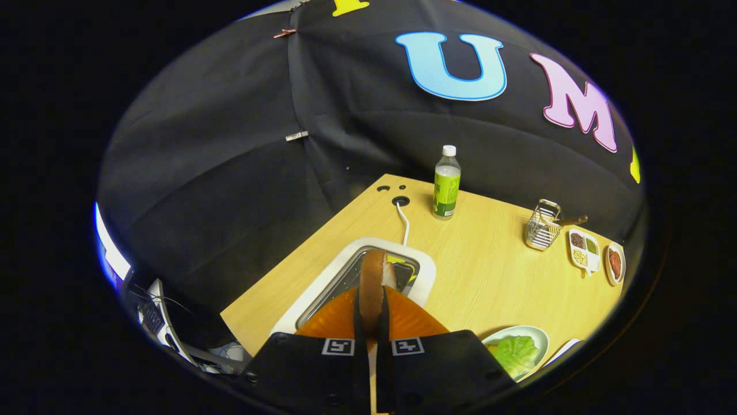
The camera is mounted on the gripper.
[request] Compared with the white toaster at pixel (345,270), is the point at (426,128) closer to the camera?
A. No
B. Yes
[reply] A
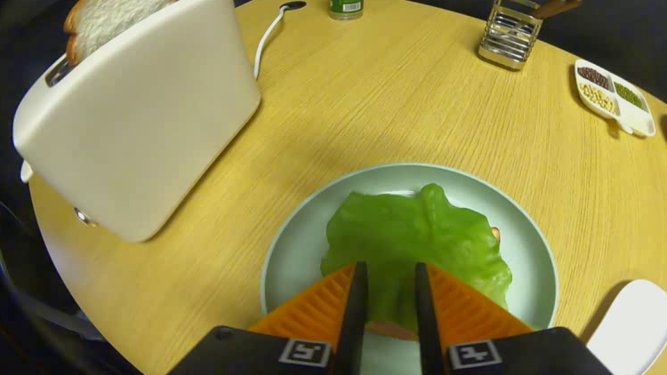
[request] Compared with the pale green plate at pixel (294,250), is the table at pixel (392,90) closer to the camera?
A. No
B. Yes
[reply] A
